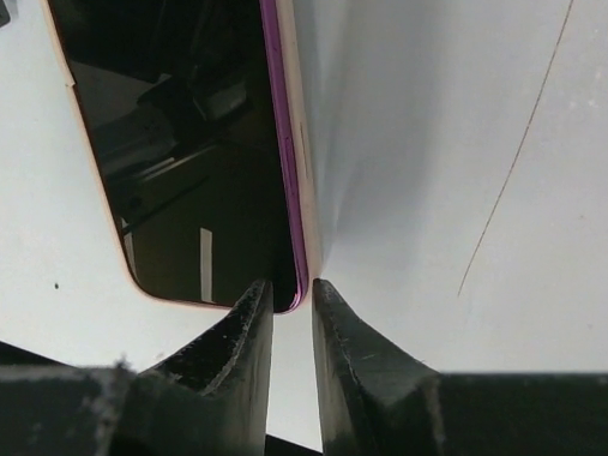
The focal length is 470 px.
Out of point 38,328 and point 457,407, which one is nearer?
point 457,407

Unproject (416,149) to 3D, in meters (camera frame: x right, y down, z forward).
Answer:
(0.034, -0.024, 0.145)

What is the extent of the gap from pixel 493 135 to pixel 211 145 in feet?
0.274

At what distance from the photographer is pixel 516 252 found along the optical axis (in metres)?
0.149

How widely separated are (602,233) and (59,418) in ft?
0.494

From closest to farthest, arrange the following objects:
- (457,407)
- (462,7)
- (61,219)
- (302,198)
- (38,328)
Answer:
1. (457,407)
2. (462,7)
3. (302,198)
4. (61,219)
5. (38,328)

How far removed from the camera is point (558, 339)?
0.156m

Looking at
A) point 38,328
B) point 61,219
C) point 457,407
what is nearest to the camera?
point 457,407

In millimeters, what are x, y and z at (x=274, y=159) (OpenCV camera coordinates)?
(-9, -21, 141)

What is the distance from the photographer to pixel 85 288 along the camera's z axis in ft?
0.681

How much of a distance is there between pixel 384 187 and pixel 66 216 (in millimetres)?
132

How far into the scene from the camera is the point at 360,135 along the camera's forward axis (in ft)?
0.486

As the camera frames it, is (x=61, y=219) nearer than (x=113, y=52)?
No

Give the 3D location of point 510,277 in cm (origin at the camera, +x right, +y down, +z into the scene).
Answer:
(6.6, 1.6, 15.2)

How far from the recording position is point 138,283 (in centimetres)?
18.2

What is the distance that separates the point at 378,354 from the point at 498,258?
0.082 m

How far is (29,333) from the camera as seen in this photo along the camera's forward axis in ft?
0.757

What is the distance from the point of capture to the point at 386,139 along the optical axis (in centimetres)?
14.6

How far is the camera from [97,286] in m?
0.205

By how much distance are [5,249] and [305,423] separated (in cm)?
15.6

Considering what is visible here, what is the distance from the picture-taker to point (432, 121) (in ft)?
0.462

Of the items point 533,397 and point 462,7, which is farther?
point 462,7

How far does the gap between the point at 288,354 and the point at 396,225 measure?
72 mm
